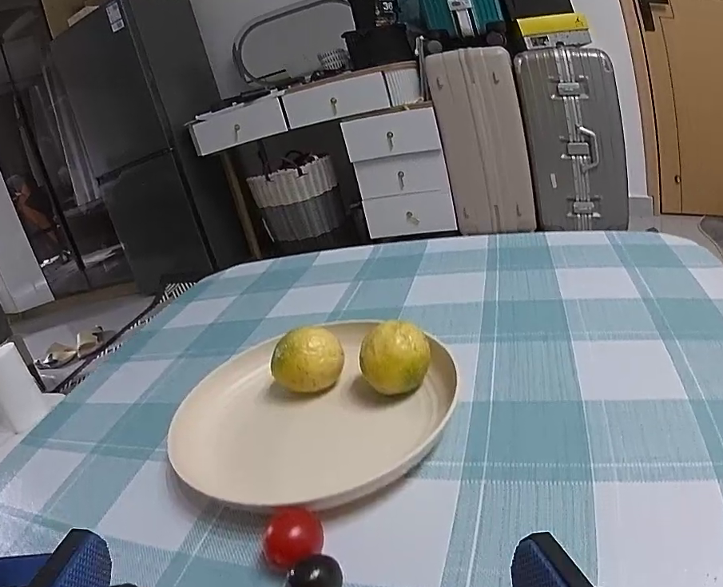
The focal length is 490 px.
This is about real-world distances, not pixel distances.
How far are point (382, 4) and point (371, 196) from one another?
74.6 centimetres

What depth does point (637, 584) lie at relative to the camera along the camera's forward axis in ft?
0.53

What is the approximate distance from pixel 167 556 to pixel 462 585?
165 mm

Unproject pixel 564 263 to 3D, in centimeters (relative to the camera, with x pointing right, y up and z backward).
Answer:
(21.3, 4.0, -48.9)

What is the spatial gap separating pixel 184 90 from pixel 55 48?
717 mm

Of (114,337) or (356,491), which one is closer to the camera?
(356,491)

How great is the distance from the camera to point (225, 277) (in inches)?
27.06

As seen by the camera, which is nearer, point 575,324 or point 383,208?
point 575,324

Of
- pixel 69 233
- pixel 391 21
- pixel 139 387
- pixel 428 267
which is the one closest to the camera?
pixel 139 387

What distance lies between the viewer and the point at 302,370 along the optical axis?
0.33 meters

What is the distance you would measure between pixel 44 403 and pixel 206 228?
1.54 m

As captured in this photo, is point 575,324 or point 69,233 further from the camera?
point 69,233

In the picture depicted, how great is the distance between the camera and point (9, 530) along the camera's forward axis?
0.27 meters

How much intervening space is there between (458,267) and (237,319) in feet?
0.81

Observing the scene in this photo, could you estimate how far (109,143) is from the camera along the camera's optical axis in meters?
1.98

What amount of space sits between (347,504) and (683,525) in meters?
0.18

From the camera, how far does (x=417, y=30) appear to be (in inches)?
64.14

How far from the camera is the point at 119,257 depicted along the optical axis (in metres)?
2.41

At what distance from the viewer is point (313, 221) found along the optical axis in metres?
1.94

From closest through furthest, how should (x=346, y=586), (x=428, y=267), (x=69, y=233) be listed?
(x=346, y=586) < (x=428, y=267) < (x=69, y=233)

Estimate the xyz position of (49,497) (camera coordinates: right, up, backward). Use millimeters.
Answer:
(-242, -147, -299)

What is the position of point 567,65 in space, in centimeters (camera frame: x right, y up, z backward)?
(67.9, 78.2, -140.1)

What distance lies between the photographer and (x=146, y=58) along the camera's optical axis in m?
1.78
